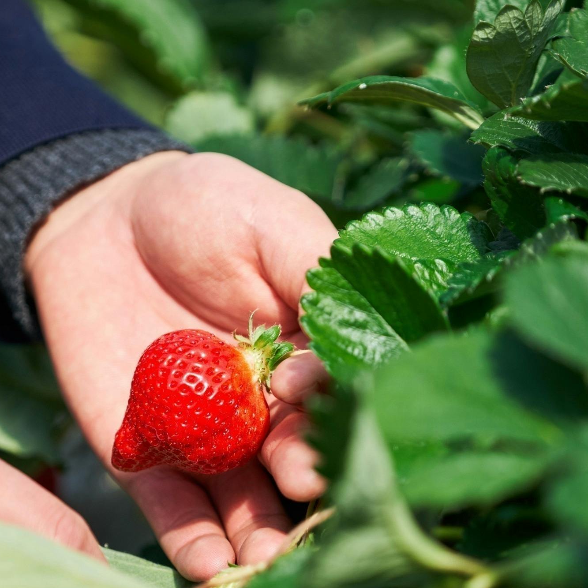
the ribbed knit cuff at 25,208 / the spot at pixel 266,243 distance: 14.9 cm
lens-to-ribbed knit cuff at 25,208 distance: 50.2 cm
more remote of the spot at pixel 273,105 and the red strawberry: the spot at pixel 273,105
